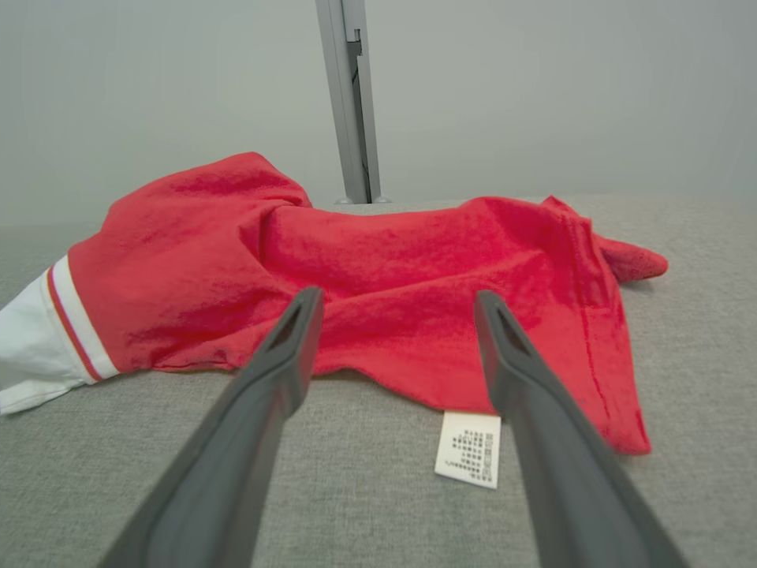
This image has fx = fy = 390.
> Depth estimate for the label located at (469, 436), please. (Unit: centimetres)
About 16.7 cm.
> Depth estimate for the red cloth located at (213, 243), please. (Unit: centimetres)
About 22.0 cm.
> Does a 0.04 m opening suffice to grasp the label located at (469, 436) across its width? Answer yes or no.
Yes.
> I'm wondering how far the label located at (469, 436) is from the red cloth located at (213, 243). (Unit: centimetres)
About 17.3 cm.
